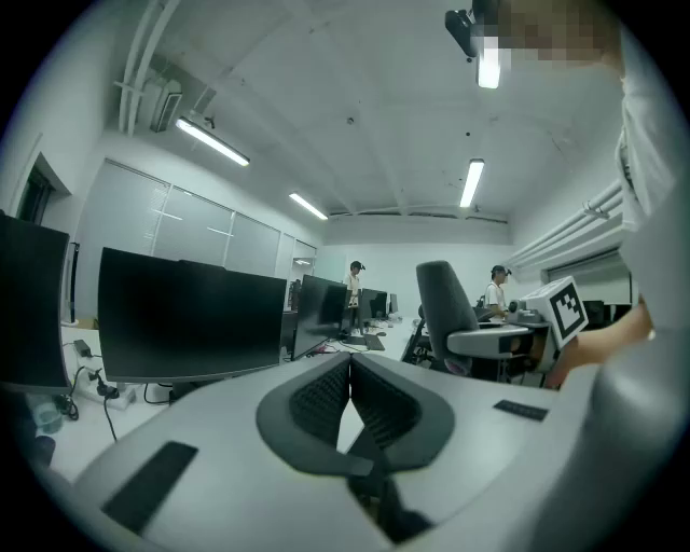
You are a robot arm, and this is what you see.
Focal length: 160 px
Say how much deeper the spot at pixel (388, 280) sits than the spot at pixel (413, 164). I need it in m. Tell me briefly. 1.57 metres.
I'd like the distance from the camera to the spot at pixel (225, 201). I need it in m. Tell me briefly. It's 2.37 metres away.
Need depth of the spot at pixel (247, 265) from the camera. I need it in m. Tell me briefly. I'd estimate 2.89 metres.
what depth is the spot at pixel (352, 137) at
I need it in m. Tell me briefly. Close to 2.24 metres.
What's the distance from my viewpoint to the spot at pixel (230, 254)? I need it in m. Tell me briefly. Close to 2.56 metres.
